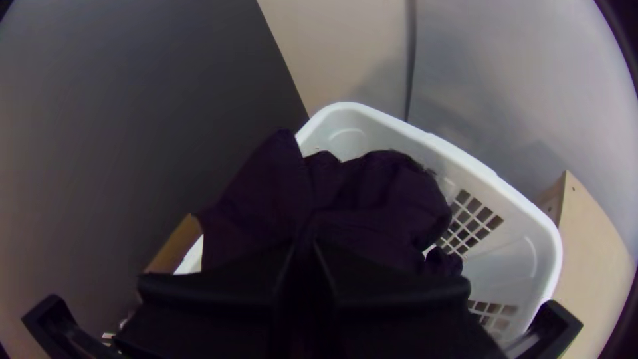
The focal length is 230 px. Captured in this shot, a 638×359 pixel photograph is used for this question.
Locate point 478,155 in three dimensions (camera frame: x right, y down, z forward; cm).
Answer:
(46.2, -7.4, 47.2)

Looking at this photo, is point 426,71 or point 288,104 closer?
point 426,71

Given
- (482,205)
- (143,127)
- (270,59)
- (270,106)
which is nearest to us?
(482,205)

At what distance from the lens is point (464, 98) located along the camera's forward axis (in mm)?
398

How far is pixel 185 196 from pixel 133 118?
404mm

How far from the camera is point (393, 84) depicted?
55.7 centimetres

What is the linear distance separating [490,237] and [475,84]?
32.0 centimetres

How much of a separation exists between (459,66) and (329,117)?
1.067ft

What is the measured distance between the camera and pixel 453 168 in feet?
0.819

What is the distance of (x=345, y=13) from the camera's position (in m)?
0.463

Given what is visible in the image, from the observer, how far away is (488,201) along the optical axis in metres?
0.226

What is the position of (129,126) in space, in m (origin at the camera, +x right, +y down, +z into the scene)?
(-0.553, -0.183, 0.560)

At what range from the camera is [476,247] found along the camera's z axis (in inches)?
11.38

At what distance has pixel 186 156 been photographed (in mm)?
778

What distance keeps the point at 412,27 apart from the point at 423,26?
2.8 cm

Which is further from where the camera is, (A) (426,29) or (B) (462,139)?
(B) (462,139)

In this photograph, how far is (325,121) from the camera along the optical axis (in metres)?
0.332
